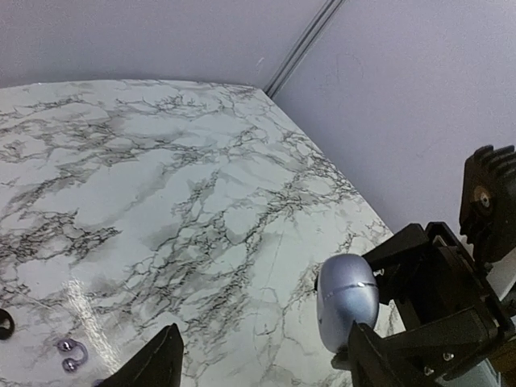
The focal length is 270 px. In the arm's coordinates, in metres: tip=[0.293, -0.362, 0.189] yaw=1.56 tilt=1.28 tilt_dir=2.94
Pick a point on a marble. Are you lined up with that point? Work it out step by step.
Marble: pixel (162, 201)
Going straight down, the gripper lands at: (161, 378)
Error right in the picture ≈ -0.042 m
Error up in the picture ≈ 0.208 m
Picture right, in the arm's axes = (cos(yaw), sin(yaw)) = (cos(1.56), sin(1.56)) = (0.011, 1.000)
Picture up, in the arm's axes = (-sin(yaw), cos(yaw)) = (-1.000, 0.011)
Move = error right × picture right + error up × picture up = -0.042 × (0.011, 1.000) + 0.208 × (-1.000, 0.011) = (-0.208, -0.040) m
Target = tip + move = (0.293, -0.362) + (-0.208, -0.040) = (0.085, -0.402) m
Distance to move = √((-0.208)² + (-0.040)²) = 0.212 m
Lined up (within 0.02 m)? 0.212 ≥ 0.02, so no
